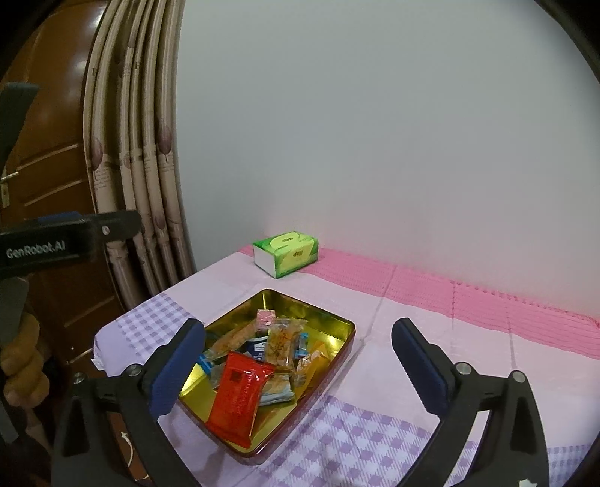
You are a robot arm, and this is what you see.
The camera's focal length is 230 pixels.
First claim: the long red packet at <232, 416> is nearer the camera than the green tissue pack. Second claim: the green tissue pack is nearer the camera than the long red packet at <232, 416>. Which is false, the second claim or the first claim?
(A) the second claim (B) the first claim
(A) the second claim
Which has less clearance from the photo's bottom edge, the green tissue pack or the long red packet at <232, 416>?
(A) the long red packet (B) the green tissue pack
(A) the long red packet
